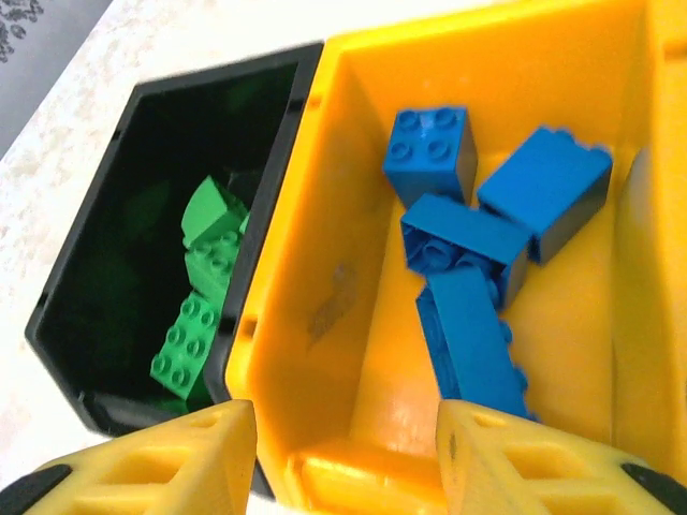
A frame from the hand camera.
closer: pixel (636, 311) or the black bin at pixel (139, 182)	pixel (636, 311)
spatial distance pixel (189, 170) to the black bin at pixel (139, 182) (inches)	1.3
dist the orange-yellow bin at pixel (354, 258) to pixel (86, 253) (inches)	5.1
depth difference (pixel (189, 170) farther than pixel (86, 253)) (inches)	1.9
